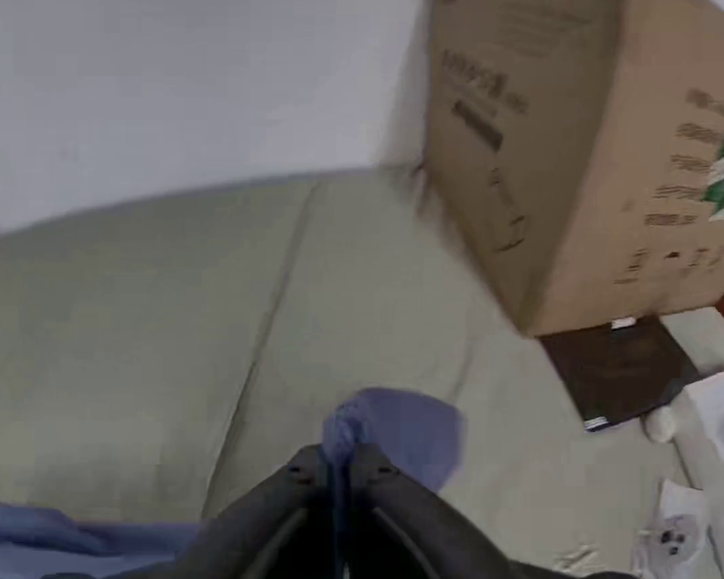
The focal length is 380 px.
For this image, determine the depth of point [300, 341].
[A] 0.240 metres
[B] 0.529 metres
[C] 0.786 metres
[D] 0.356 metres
B
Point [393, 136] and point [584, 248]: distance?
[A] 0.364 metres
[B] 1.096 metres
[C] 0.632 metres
C
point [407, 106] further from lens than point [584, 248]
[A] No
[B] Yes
B
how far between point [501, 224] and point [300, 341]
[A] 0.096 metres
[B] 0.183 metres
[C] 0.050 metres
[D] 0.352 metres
D
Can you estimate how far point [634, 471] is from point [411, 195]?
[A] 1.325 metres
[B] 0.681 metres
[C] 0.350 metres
B
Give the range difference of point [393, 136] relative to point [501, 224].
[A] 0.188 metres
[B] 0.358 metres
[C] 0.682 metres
B
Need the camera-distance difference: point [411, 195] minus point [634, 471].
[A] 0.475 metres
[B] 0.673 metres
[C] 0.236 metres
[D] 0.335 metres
A
